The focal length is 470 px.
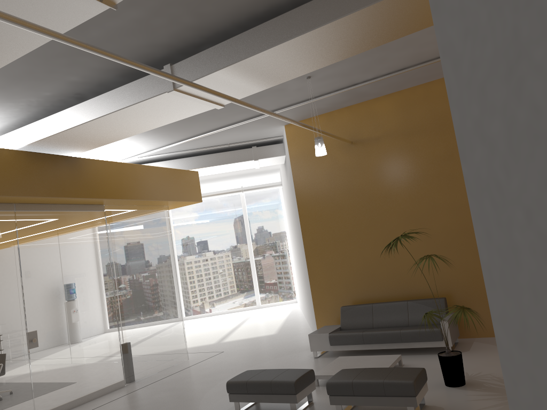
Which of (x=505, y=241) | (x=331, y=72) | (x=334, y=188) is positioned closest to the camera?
(x=505, y=241)

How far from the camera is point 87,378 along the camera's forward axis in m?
7.82

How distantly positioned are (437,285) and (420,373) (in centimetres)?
347

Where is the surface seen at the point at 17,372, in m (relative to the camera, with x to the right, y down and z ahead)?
(-3.70, 2.43, 6.84)

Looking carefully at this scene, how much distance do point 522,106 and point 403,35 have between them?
4458mm

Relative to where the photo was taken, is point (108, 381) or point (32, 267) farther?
point (108, 381)

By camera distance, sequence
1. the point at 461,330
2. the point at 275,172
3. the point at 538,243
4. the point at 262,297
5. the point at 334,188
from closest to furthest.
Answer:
1. the point at 538,243
2. the point at 461,330
3. the point at 334,188
4. the point at 275,172
5. the point at 262,297

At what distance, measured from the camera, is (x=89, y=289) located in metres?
8.16

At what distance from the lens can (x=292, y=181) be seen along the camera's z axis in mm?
9996

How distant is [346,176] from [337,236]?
1.17 m

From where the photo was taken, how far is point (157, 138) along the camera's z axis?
30.5 ft

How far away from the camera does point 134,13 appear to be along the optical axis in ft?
15.5

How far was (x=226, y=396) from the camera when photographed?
22.3 feet

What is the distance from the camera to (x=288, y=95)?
7.99 m

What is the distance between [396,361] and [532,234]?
610 cm

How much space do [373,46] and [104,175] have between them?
16.9ft

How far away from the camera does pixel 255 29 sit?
5.05m

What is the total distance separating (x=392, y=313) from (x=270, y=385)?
3.32m

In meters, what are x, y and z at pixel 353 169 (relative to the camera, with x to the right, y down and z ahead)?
(1.54, -0.68, 9.08)

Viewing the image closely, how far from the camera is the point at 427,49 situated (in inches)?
272

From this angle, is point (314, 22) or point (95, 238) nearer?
point (314, 22)

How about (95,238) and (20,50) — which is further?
(95,238)

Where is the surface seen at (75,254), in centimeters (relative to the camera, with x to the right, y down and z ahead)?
(-337, 85, 804)
